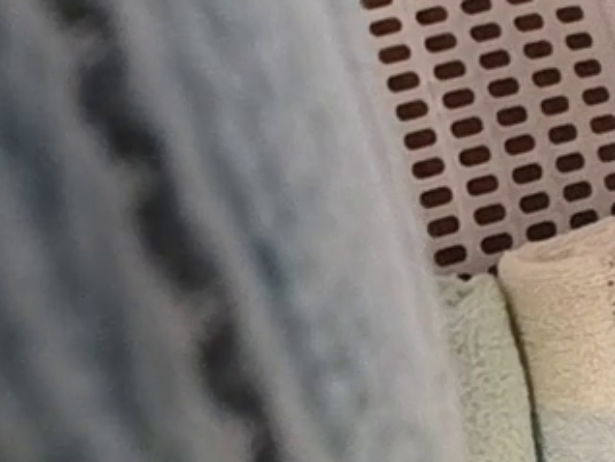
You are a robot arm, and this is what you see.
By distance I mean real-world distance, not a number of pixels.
What's the distance between the spot at <496, 437> and the spot at <610, 116>? Reply in plain English. Answer: The distance from the spot at <496, 437> to the spot at <610, 116> is 0.117 m.
Looking at this photo, what's the depth of the spot at <610, 116>? Reply in plain English. Answer: The spot at <610, 116> lies at roughly 0.204 m from the camera.
Which one is more distant from the lens: the spot at <496, 437> or the spot at <393, 58>? Reply in plain English. Answer: Of the pair the spot at <496, 437> and the spot at <393, 58>, the one farther out is the spot at <393, 58>.
Looking at this photo, what's the depth of the spot at <467, 115>? Reply in plain English. Answer: The estimated depth of the spot at <467, 115> from the camera is 0.205 m.
Quick one: depth of the spot at <571, 70>? Reply in plain English. Answer: In camera coordinates, the spot at <571, 70> has a depth of 0.205 m.
Which object has the greater depth, the spot at <561, 209> or the spot at <604, 375>? Reply in plain English. Answer: Between the spot at <561, 209> and the spot at <604, 375>, the more distant from the lens is the spot at <561, 209>.
Find the real distance, not the image one, between the spot at <604, 375> and the spot at <393, 58>. Reply in plain English. Answer: The distance separating the spot at <604, 375> and the spot at <393, 58> is roughly 0.117 m.
